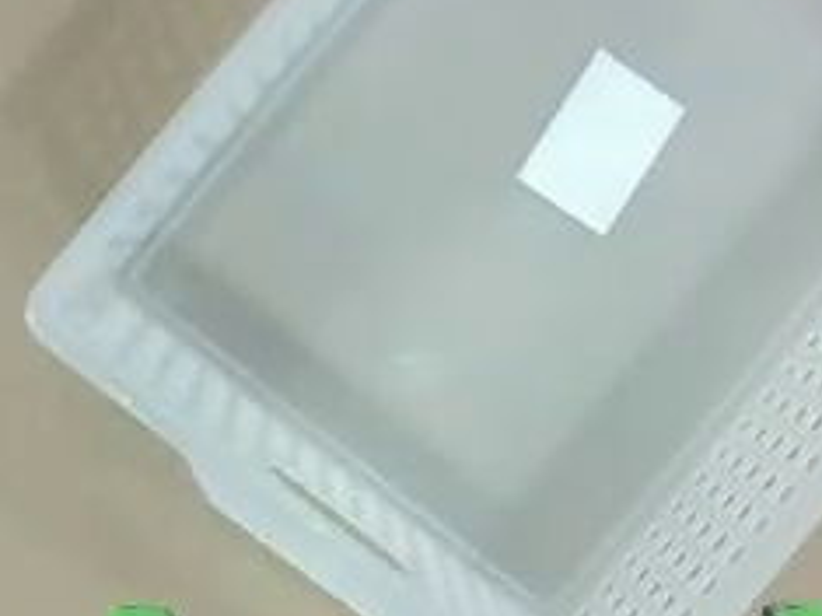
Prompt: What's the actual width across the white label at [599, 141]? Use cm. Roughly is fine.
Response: 4 cm

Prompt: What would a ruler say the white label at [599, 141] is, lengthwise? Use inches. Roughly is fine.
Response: 2 in

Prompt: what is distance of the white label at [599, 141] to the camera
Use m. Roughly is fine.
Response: 0.42 m

